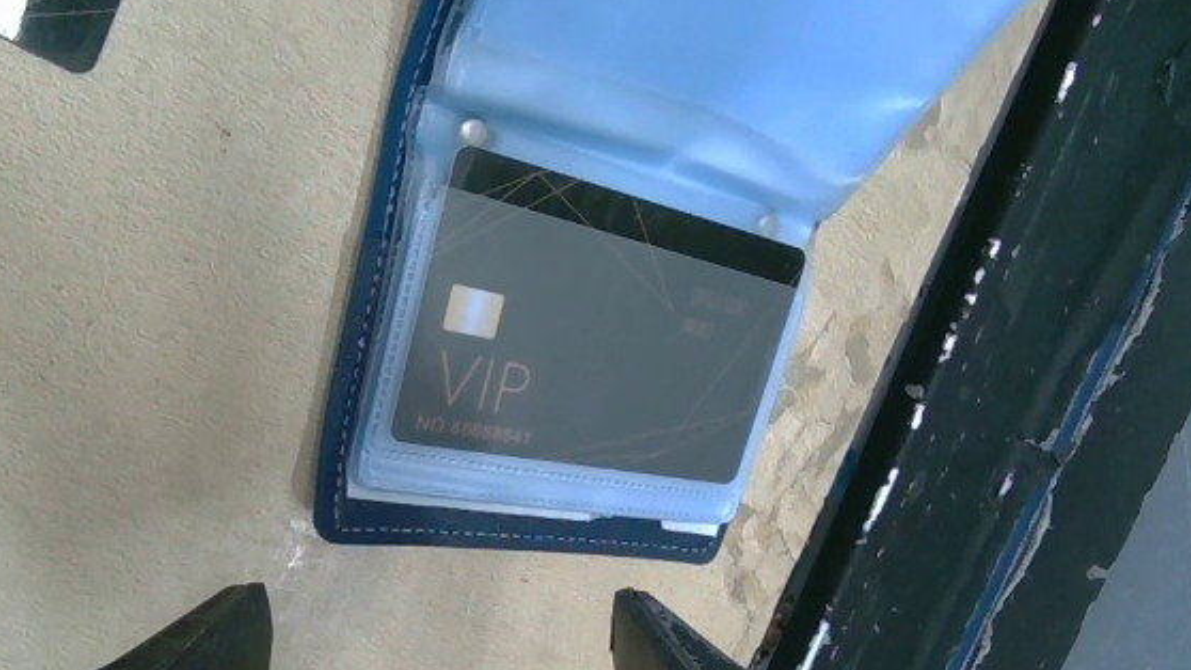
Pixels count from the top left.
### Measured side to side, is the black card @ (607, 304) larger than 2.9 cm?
Yep.

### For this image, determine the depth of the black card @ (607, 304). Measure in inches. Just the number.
7

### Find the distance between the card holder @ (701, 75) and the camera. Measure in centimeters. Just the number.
17

